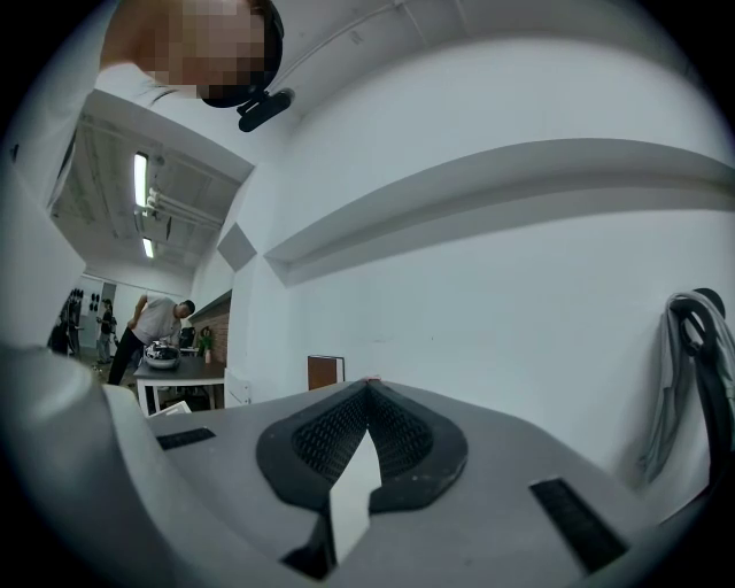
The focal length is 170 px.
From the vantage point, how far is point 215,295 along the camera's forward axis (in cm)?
148.9

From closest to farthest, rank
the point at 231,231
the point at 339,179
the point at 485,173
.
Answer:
the point at 485,173 → the point at 339,179 → the point at 231,231

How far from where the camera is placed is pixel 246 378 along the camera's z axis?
0.649m

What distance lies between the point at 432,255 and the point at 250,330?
0.825 metres

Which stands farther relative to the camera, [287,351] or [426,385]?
[287,351]

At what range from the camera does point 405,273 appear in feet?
1.814

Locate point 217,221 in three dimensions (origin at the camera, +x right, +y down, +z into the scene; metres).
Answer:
(-2.400, -1.164, 2.116)

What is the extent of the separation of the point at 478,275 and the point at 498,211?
8.47 inches

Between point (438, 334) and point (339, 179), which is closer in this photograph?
point (438, 334)

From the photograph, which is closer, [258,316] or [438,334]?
[438,334]

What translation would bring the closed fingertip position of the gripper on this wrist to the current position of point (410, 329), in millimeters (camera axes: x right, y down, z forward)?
(132, 52, 405)

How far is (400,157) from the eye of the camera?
45.3 centimetres

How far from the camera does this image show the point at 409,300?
530 millimetres

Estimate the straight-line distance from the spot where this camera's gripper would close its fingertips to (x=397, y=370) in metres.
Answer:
0.448

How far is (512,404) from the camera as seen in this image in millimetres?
321

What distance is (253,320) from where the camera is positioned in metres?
0.730

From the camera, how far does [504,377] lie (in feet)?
1.150

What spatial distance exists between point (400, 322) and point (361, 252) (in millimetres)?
312

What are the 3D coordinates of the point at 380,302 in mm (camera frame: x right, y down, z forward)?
(39, 28, 582)

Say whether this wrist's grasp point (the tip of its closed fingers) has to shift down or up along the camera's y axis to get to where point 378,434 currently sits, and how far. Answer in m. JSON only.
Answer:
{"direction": "down", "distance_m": 0.035}

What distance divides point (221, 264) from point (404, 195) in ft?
6.856

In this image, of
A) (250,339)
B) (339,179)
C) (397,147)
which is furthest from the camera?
(250,339)

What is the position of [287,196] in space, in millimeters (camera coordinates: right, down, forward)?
(-432, -518, 803)

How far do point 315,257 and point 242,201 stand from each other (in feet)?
1.745

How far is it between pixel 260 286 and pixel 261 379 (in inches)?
17.84

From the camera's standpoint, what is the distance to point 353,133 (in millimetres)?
631

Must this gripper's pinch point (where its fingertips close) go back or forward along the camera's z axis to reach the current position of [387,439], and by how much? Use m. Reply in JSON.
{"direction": "back", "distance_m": 0.024}
